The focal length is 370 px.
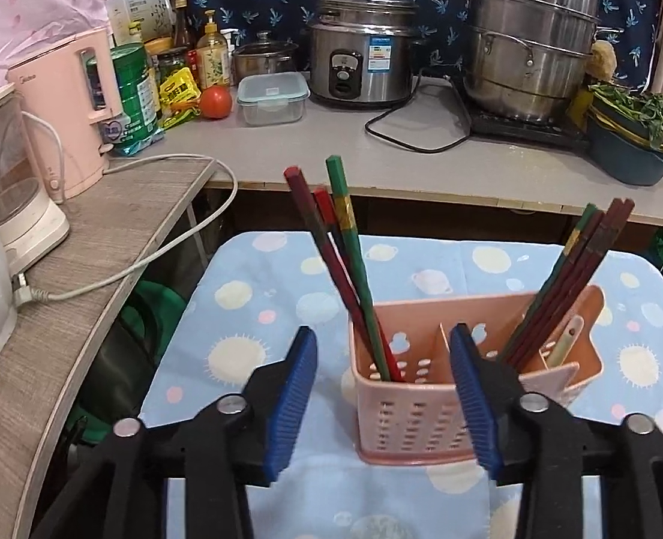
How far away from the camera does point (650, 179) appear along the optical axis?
1.745 ft

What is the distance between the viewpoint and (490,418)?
73 mm

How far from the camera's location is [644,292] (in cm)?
39.2

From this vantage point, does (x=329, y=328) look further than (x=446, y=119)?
No

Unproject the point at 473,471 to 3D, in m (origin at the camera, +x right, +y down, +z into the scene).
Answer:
(0.115, 0.179, 0.268)

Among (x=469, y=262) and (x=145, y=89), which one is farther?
(x=145, y=89)

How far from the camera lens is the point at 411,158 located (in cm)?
60.0

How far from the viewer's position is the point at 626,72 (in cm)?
66.7

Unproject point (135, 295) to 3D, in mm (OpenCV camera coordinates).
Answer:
(-337, 49, 570)

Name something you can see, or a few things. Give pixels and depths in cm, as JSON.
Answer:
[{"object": "caddy", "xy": [416, 423], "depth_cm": 22.7}, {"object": "chopsticks", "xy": [347, 260], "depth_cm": 20.5}]

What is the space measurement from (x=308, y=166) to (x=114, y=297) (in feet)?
1.20

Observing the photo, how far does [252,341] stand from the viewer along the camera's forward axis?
390mm

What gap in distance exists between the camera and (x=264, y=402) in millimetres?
85

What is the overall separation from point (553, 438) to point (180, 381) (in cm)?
36.5

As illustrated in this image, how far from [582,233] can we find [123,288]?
42.5 centimetres

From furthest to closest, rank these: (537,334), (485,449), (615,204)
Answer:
(537,334) → (615,204) → (485,449)

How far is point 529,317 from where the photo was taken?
22.7 centimetres

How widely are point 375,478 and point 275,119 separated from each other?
65.3 cm
